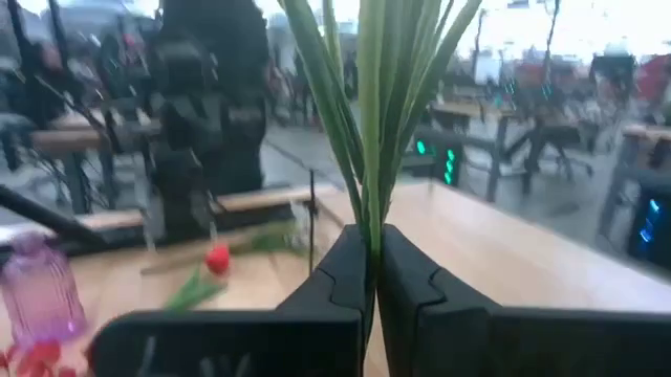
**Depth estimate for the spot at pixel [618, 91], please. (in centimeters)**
Its depth is about 322.3 cm.

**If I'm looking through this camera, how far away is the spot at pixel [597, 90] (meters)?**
Depth: 3.294 m.

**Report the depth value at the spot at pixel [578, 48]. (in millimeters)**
I'd say 3317 mm.

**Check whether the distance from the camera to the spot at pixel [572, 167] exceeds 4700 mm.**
no

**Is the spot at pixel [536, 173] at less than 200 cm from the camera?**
no

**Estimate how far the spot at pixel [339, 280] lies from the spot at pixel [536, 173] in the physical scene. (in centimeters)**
I'd say 410.5 cm.

